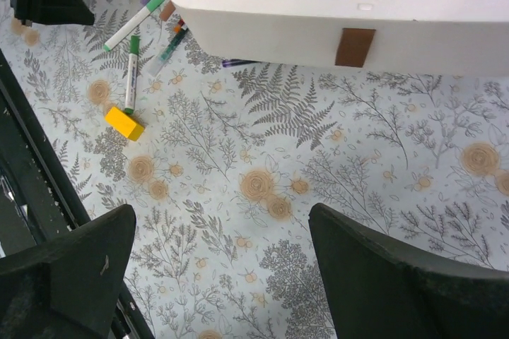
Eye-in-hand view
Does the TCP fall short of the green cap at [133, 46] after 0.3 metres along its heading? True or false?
True
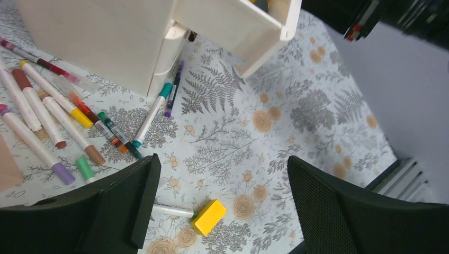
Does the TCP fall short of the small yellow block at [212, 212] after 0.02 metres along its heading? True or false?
True
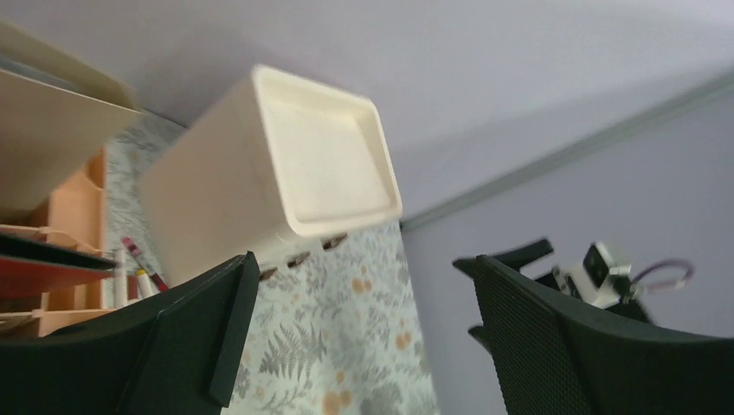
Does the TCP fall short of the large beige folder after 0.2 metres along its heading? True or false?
False
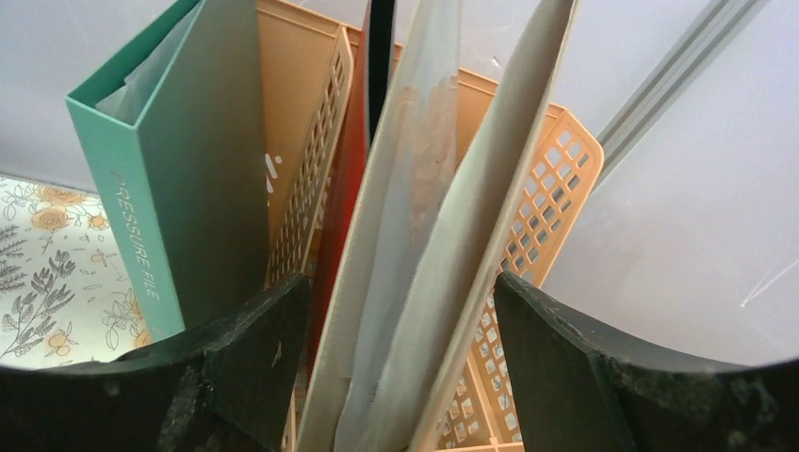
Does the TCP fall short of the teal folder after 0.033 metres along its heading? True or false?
False
